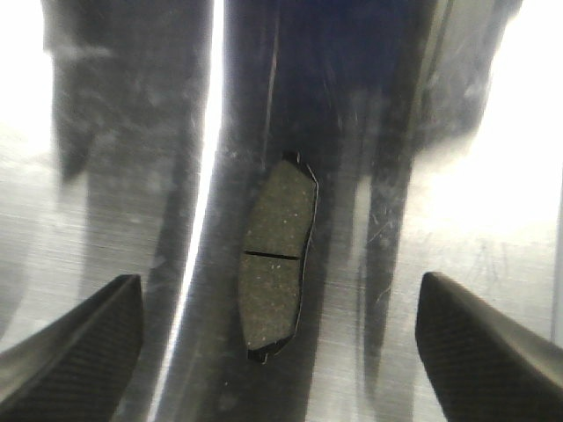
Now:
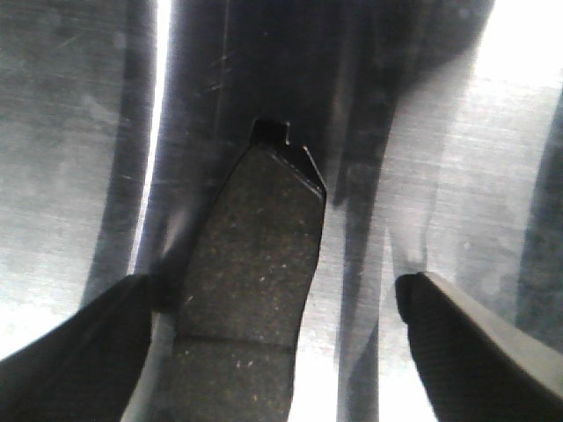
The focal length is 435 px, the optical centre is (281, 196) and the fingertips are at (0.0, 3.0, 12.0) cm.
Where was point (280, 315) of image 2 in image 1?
[294, 240]
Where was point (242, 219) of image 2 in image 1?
[276, 192]
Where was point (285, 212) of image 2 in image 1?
[296, 188]
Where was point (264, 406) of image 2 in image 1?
[285, 291]
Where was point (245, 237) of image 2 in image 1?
[277, 200]
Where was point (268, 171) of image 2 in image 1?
[288, 170]
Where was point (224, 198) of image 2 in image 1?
[267, 183]
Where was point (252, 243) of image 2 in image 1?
[280, 203]
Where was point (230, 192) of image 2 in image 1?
[270, 180]
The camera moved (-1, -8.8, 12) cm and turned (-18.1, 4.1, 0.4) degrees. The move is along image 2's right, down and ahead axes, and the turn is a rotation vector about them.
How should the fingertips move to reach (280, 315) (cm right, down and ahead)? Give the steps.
Match in image 1: (294, 240)
Lens distortion: small
With the camera's turn undone = (294, 240) rotated by (18.1, -4.1, -0.4) degrees = (262, 101)
Disparity in y = 101 - 315 = -214 px
Pixels from centre = 101 - 196 = -95 px
Depth = (focal length * move down - pixels from centre * move ahead) / disparity = (435 * (-8.8) - (-95) * 12) / (-214) = (-3828 - (-1140)) / (-214) = -2688 / (-214) = 12.6 cm
Right of the camera = (x - centre x) * depth / focal length = (280 - 281) * 12.6 / 435 = 0.0 cm
Down from the camera = (y - centre y) * depth / focal length = (315 - 196) * 12.6 / 435 = 3.4 cm
Offset = (right, down, depth) - fingertips = (0.0, 3.4, 12.6) - (0.0, 3.0, 12.0) = (0.0, 0.4, 0.6) cm
Between the fingers? yes
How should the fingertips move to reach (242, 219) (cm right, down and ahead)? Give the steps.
Match in image 1: (276, 192)
Lens distortion: small
With the camera's turn undone = (276, 192) rotated by (18.1, -4.1, -0.4) degrees = (243, 49)
Disparity in y = 49 - 219 = -170 px
Pixels from centre = 49 - 196 = -147 px
Depth = (focal length * move down - pixels from centre * move ahead) / disparity = (435 * (-8.8) - (-147) * 12) / (-170) = (-3828 - (-1764)) / (-170) = -2064 / (-170) = 12.1 cm
Right of the camera = (x - centre x) * depth / focal length = (242 - 281) * 12.1 / 435 = -1.1 cm
Down from the camera = (y - centre y) * depth / focal length = (219 - 196) * 12.1 / 435 = 0.6 cm
Offset = (right, down, depth) - fingertips = (-1.1, 0.6, 12.1) - (0.0, 3.0, 12.0) = (-1.1, -2.4, 0.1) cm
Between the fingers? no
